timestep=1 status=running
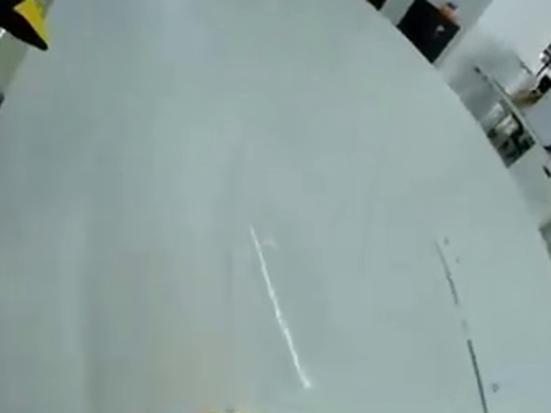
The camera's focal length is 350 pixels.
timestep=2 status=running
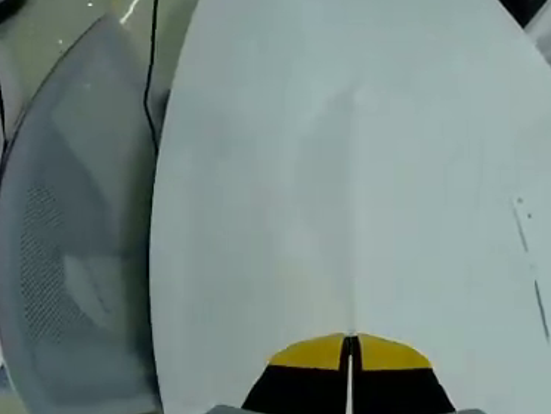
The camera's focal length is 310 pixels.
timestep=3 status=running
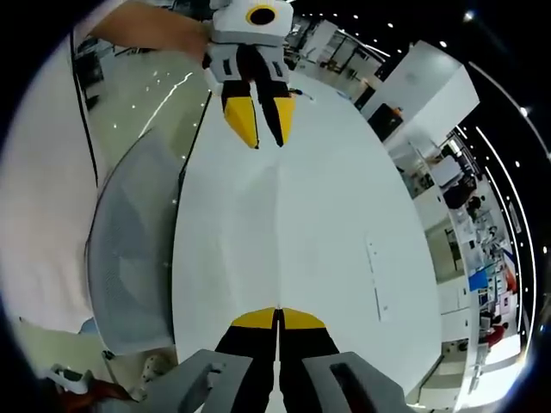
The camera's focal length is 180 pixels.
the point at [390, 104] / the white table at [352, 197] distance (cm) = 284.2
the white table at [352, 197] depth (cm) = 64.9
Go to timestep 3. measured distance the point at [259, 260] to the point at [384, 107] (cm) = 298.2
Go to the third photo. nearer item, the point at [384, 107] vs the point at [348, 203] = point at [348, 203]
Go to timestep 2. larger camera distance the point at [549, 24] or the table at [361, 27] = point at [549, 24]
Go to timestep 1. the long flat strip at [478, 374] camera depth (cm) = 37.6
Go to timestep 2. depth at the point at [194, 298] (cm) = 33.2
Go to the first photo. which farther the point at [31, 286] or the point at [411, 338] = point at [411, 338]
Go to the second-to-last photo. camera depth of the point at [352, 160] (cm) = 42.9
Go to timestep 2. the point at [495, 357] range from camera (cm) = 32.9
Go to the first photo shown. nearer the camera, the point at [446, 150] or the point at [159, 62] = point at [159, 62]
